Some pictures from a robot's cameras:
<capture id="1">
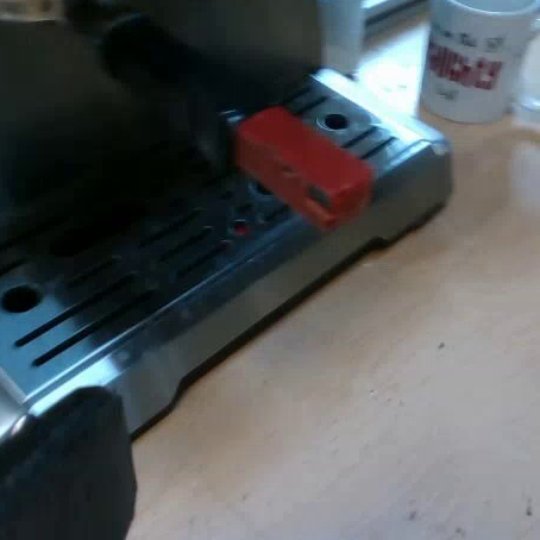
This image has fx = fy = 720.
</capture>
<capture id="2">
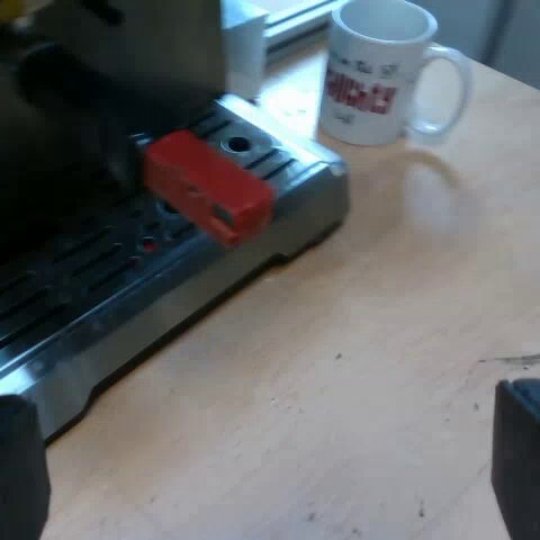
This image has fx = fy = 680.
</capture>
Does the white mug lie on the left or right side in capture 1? right
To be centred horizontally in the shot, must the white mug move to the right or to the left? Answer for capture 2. left
